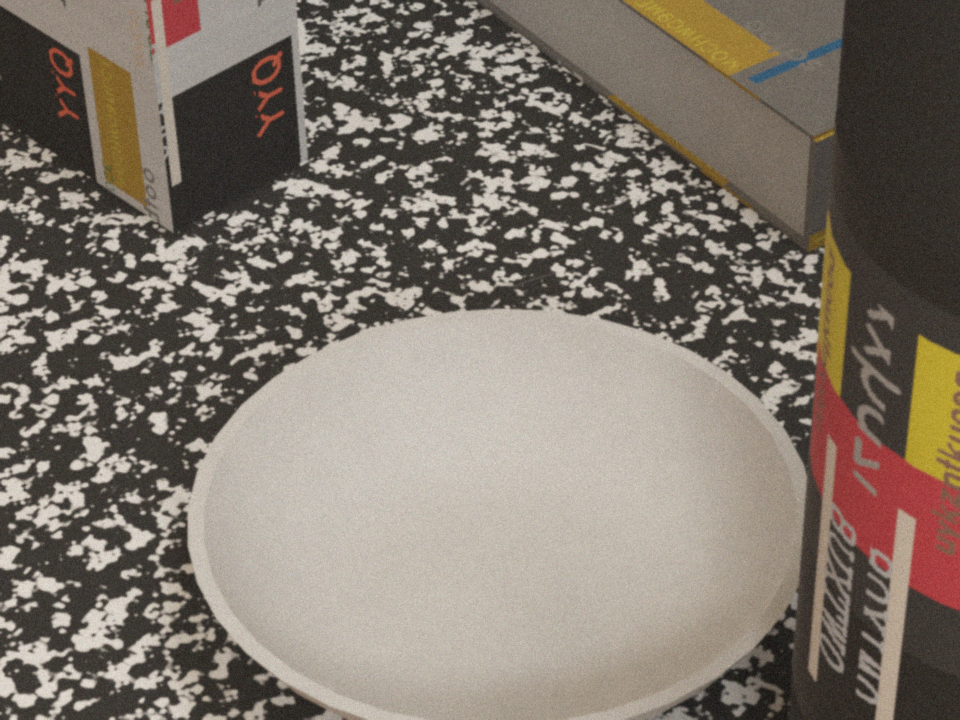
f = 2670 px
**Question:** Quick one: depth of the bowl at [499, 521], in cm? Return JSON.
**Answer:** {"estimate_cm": 52.4}

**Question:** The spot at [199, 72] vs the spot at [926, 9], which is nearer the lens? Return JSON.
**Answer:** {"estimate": "spot at [926, 9]"}

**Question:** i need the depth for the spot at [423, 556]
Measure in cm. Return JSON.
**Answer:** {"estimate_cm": 51.7}

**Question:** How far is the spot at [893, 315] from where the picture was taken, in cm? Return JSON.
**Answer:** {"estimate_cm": 36.3}

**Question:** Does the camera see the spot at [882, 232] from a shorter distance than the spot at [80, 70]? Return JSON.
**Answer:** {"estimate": true}

